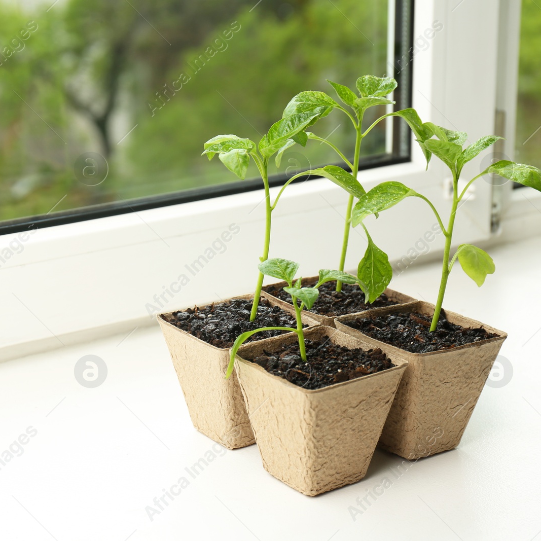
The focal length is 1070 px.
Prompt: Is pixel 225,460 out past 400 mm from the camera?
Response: Yes.

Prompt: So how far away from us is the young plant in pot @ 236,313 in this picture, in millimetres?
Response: 642 mm.

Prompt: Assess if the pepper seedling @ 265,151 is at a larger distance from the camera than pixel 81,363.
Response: No.

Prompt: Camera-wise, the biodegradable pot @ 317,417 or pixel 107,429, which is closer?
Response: The biodegradable pot @ 317,417.

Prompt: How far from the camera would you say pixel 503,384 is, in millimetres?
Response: 697 mm.

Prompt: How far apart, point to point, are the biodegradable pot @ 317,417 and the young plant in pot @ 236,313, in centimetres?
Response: 11.2 cm.

